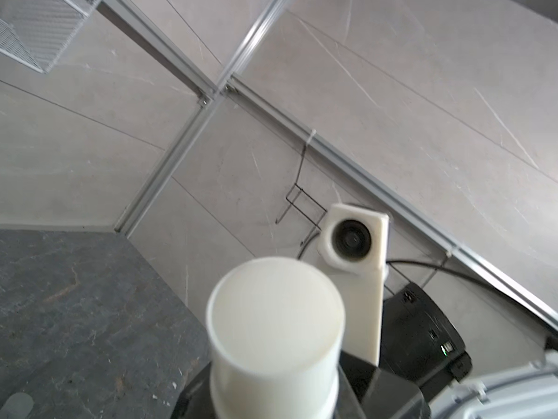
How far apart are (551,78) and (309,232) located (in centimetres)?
56.2

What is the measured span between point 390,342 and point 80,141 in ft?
2.08

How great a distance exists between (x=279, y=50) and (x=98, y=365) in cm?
73.2

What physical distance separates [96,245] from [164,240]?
0.576ft

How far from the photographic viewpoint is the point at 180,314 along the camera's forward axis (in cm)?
69.5

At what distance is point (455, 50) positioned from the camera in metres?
0.67

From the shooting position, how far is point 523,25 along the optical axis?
640 millimetres

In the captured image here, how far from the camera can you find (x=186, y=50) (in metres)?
0.67

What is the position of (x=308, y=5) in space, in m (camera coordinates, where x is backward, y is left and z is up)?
(-0.779, -0.074, 0.483)

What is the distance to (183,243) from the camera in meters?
0.82

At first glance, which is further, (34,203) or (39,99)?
(34,203)

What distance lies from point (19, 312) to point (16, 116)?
0.927ft

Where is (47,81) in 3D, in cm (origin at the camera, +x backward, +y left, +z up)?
(-49.0, 37.2, 19.2)

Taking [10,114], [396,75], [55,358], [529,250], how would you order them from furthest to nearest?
1. [396,75]
2. [529,250]
3. [10,114]
4. [55,358]

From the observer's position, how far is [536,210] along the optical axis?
1.998 ft

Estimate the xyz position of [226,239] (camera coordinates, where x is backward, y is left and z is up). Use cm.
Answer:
(-78.8, 13.4, -6.8)

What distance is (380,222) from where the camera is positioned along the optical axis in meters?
0.17

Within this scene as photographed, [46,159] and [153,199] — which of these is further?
[153,199]

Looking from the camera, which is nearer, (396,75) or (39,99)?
(39,99)

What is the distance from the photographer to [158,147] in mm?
785

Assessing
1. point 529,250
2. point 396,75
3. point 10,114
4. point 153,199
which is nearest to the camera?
point 10,114

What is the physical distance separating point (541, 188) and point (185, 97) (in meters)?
0.78

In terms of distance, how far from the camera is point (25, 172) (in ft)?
1.80
